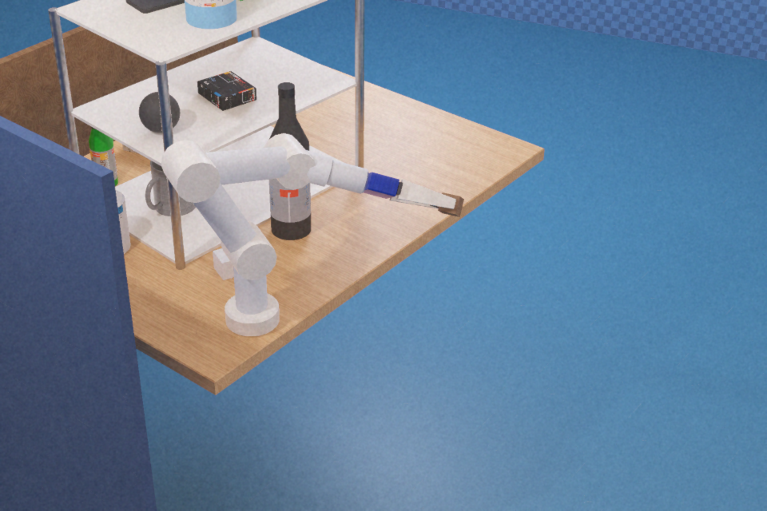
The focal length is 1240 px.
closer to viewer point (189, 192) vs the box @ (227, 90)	point (189, 192)
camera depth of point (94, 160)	2.42 meters
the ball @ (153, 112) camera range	2.17 meters
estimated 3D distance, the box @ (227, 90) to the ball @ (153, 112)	0.18 meters
